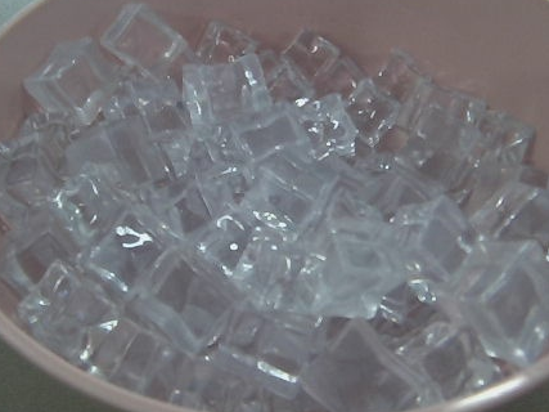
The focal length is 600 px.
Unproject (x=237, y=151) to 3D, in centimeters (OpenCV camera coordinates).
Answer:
(-1.3, -1.9, 20.8)

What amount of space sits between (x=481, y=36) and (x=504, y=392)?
15.2 cm

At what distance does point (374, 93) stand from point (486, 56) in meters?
0.043

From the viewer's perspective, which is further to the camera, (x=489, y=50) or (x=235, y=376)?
(x=489, y=50)

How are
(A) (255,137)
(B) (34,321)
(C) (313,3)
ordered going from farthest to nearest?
1. (C) (313,3)
2. (A) (255,137)
3. (B) (34,321)

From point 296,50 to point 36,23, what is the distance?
106 millimetres

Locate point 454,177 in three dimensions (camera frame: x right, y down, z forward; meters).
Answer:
(0.061, -0.010, 0.209)

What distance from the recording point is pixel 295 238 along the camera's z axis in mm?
178

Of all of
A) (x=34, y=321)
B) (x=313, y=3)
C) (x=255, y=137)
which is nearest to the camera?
(x=34, y=321)

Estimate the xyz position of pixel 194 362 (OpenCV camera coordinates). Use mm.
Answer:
(-21, 42, 160)

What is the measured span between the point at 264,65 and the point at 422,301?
0.130 m

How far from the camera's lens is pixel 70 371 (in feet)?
0.389

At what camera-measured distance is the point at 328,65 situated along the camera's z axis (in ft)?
0.828

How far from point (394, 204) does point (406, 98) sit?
58mm

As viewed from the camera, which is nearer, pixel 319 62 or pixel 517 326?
pixel 517 326

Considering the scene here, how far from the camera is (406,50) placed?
25.1 centimetres

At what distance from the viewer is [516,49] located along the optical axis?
21.9 centimetres

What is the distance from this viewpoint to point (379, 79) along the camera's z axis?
9.92 inches

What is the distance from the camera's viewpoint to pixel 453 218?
0.586 ft

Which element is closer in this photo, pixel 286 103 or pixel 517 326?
pixel 517 326

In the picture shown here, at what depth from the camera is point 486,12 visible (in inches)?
8.81

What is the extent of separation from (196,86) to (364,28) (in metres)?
0.081

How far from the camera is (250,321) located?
0.165 m
